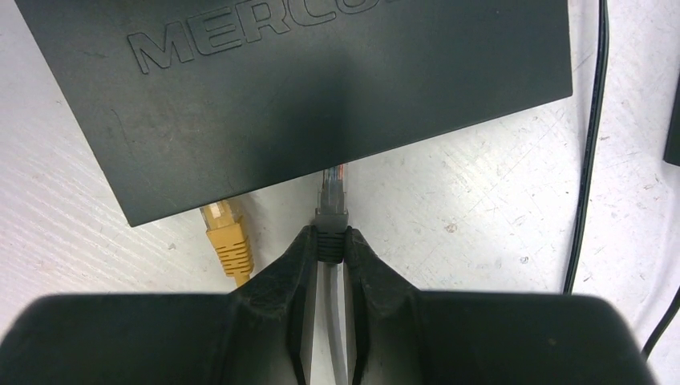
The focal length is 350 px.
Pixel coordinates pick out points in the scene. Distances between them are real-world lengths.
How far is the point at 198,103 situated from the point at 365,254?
0.229 ft

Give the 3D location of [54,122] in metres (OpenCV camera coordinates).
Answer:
(-0.105, -0.026, 0.127)

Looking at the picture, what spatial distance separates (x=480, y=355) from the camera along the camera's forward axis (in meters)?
0.030

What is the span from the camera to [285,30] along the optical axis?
0.340 ft

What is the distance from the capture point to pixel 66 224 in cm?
13.9

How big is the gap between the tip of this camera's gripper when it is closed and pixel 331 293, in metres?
0.026

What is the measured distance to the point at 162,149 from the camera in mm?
110

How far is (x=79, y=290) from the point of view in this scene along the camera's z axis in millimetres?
149

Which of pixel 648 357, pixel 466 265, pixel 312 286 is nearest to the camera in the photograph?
pixel 312 286

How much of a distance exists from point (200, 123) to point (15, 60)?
0.074m

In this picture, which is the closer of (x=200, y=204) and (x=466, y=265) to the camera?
(x=200, y=204)

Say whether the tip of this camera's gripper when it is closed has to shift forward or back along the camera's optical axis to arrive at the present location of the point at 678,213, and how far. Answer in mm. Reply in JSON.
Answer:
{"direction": "forward", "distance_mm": 19}

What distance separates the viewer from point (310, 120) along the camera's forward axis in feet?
0.368

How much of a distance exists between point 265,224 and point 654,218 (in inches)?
7.33

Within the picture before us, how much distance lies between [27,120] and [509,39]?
0.171 m

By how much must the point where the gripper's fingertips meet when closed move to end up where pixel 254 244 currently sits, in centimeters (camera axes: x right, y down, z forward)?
(-3.3, 0.4, 0.1)

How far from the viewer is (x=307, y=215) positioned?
14.8 cm

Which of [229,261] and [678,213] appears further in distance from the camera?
[678,213]

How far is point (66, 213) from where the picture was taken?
5.43 inches

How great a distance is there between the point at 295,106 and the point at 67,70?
0.221 feet

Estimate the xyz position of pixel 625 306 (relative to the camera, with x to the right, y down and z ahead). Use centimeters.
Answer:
(15.3, 6.1, 18.2)

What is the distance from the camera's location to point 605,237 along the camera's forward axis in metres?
0.168

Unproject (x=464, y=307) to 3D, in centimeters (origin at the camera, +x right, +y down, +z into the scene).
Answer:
(1.2, 1.1, 3.3)

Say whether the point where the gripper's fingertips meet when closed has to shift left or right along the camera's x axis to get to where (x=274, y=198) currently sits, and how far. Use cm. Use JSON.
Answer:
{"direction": "left", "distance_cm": 2.3}

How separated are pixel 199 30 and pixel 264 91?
0.082ft

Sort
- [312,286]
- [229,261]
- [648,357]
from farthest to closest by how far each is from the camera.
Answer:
[648,357] > [229,261] > [312,286]

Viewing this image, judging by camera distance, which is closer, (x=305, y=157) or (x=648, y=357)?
(x=305, y=157)
